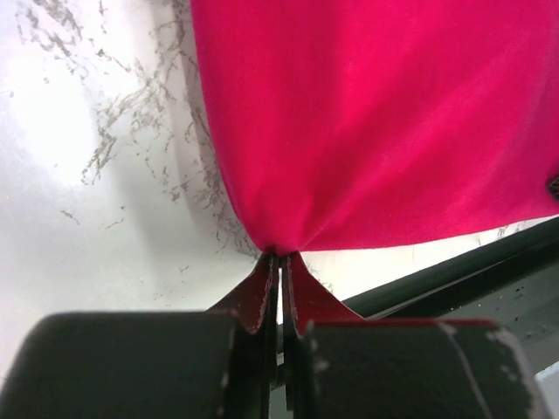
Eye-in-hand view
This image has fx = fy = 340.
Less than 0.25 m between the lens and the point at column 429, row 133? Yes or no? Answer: Yes
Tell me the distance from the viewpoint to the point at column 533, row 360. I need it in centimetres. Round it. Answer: 28 cm
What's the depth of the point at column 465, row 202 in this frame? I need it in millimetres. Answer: 172 mm
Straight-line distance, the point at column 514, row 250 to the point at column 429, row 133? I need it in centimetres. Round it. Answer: 14 cm
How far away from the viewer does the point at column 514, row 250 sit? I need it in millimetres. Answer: 229 mm
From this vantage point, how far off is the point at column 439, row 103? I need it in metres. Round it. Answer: 0.15 m
